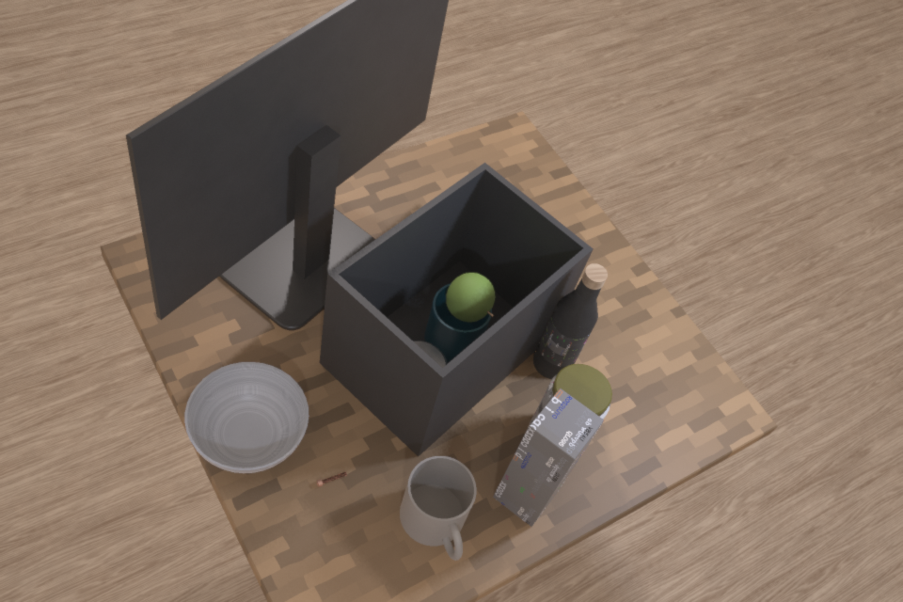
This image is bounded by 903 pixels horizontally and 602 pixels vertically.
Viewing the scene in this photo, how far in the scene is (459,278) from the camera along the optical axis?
129.7 centimetres

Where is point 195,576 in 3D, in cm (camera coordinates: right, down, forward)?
(-52.0, 55.8, 188.4)

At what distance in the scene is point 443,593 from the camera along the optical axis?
117.9 centimetres

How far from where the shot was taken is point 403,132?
4.698 feet

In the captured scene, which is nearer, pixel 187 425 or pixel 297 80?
pixel 297 80

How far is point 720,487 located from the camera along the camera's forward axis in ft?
7.209

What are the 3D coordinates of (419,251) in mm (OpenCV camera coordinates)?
(-45, -70, 1322)

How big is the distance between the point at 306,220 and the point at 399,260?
0.465 ft

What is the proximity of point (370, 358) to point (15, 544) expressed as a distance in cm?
108.7

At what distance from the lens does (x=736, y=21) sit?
3.255m

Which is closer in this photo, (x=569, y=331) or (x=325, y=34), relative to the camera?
(x=325, y=34)

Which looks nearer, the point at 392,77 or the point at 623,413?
the point at 392,77

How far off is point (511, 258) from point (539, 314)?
0.141 m

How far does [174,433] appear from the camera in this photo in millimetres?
2050

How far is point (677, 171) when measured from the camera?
2780 mm

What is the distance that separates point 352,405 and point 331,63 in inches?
18.52

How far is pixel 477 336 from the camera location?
132.2cm
